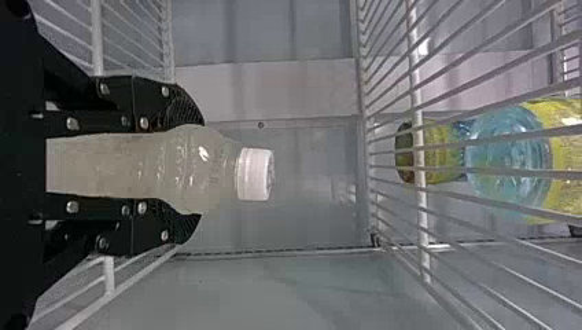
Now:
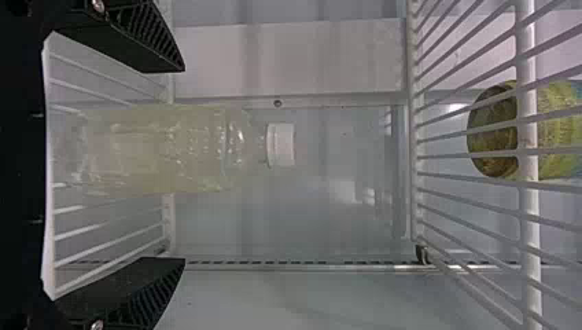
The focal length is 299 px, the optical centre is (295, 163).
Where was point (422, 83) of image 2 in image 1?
[371, 109]
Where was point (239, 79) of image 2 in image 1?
[229, 107]
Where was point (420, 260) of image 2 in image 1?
[373, 244]
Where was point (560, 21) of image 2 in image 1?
[471, 61]
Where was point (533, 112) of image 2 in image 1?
[421, 143]
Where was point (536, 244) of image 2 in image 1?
[424, 224]
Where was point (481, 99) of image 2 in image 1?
[399, 130]
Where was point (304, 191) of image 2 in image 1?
[284, 195]
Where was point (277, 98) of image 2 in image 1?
[260, 121]
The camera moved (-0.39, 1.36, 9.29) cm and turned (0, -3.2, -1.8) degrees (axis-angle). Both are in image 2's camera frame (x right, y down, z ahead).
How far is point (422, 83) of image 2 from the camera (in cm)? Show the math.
In image 1: (371, 109)
Lens distortion: small
Corrected for the turn = (371, 109) rotated by (0, 3.2, 1.8) degrees = (391, 111)
Shift in x = 391 - 422 = -31 px
Pixels from centre = 391 - 295 = 96 px
Depth = (focal length * move right - pixels from centre * move ahead) / shift = (299 * (-0.39) - 96 * 9.29) / (-31) = (-116.61 - 891.84) / (-31) = -1008.45 / (-31) = 32.5 cm
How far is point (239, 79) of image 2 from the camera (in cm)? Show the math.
In image 1: (229, 107)
Lens distortion: small
Corrected for the turn = (229, 107) rotated by (0, 3.2, 1.8) degrees = (248, 106)
Shift in y = 106 - 79 = 27 px
Pixels from centre = 106 - 163 = -57 px
Depth = (focal length * move down - pixels from centre * move ahead) / shift = (299 * 1.36 - (-57) * 9.29) / 27 = (406.64 - (-529.53)) / 27 = 936.17 / 27 = 34.7 cm
